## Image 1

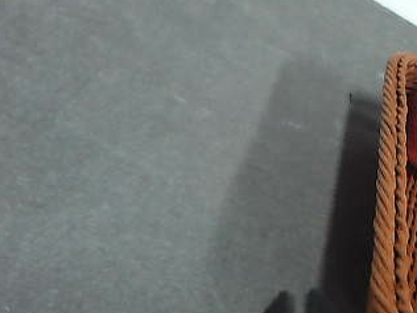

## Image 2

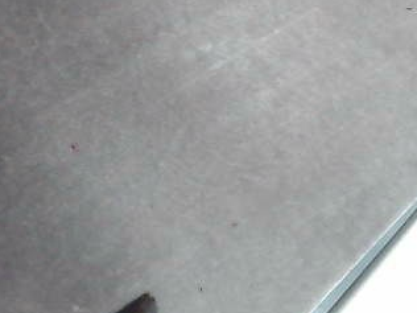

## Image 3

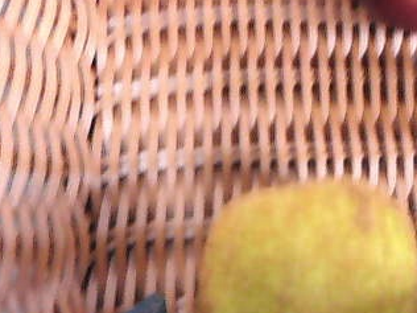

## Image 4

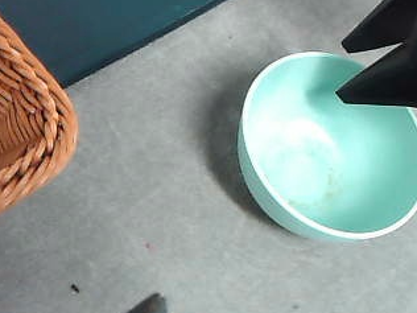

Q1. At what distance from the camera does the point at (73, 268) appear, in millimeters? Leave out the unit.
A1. 326

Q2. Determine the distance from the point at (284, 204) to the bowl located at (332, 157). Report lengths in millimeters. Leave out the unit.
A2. 94

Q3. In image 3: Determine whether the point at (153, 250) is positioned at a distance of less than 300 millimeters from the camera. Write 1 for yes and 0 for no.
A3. 1

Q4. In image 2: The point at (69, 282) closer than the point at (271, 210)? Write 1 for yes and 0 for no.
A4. 1

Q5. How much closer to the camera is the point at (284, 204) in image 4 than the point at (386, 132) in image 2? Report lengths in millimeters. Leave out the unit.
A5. 71

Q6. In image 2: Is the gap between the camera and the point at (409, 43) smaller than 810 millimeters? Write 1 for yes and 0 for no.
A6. 1

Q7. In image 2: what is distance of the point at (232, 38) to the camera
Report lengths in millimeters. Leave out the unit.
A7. 378

